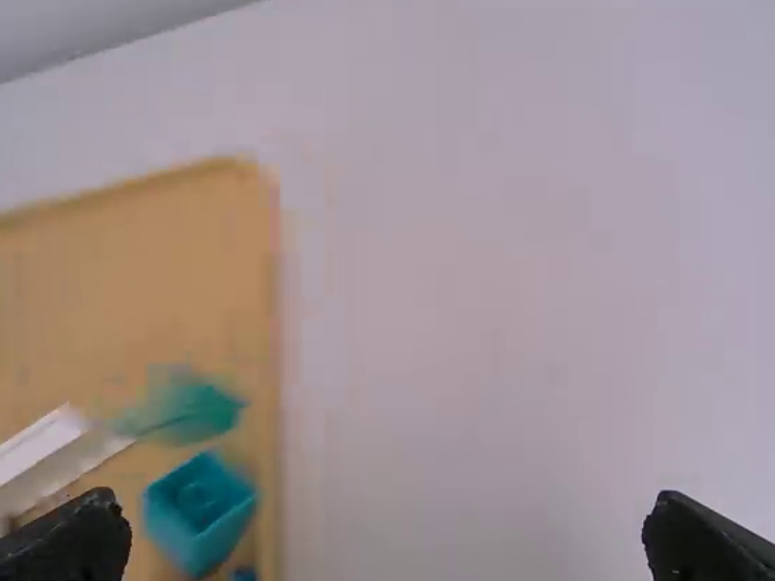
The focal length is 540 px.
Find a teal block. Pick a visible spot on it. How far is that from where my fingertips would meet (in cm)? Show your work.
Where the fingertips would meet: at (383, 520), depth: about 9.5 cm
Teal block: at (201, 513), depth: about 20.4 cm
Ahead = object depth - fingertip depth = 20.4 - 9.5 = 10.9 cm
Right of the fingertips: about -6.8 cm
Down from the fingertips: about 3.7 cm
Total distance = sqrt(ahead^2 + right^2 + down^2) = sqrt(10.9^2 + (-6.8)^2 + 3.7^2) = 13.4 cm
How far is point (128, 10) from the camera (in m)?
0.372
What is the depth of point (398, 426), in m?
0.222
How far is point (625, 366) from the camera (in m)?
0.207
